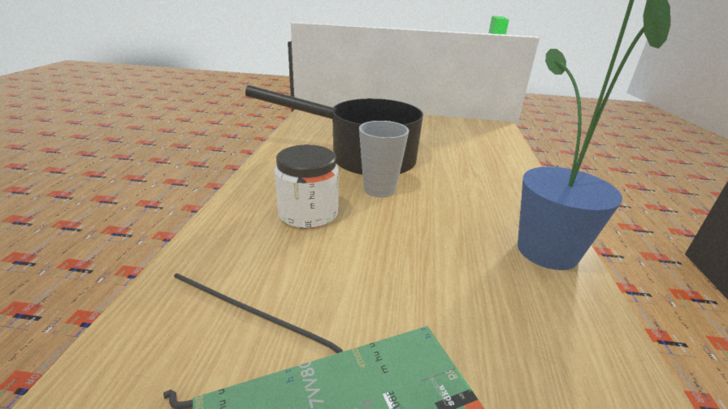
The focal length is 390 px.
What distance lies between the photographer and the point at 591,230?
453mm

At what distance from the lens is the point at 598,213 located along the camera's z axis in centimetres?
43.4

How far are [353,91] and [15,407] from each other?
88.1cm

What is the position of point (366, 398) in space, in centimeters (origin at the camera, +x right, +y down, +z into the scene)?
(0.2, 14.9, 29.9)

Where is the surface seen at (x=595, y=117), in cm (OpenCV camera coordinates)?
(25.6, -9.6, 42.9)

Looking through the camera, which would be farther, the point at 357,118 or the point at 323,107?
the point at 357,118

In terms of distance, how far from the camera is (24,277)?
1.643 metres

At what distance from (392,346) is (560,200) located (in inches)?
10.24

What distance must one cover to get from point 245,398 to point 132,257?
1775 mm

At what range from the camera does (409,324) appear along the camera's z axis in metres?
0.410

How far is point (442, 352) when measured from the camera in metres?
0.338

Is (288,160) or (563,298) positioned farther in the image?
(288,160)

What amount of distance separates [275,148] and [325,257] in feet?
1.215

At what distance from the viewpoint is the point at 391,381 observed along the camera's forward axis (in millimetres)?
312

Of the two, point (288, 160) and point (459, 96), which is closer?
point (288, 160)

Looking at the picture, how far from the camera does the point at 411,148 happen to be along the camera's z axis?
70.7 centimetres

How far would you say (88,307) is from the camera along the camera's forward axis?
1.515 meters

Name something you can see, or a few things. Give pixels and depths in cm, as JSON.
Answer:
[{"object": "pot", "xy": [350, 130], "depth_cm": 67.4}, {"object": "cup", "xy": [382, 156], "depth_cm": 59.2}, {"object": "jar", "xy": [306, 186], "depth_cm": 51.2}]
